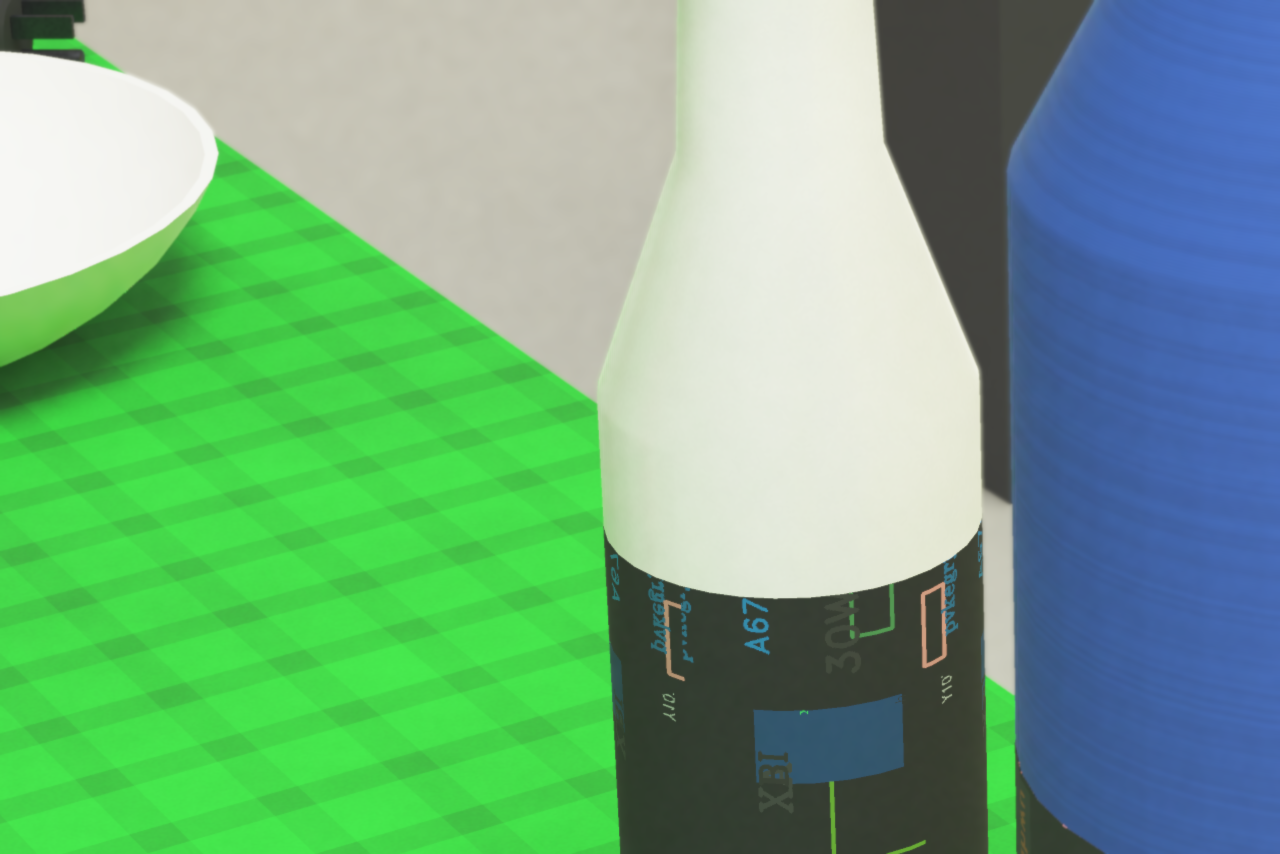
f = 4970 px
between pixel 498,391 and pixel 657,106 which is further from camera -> pixel 657,106
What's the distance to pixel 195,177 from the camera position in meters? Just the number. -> 1.16
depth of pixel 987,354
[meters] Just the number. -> 3.13
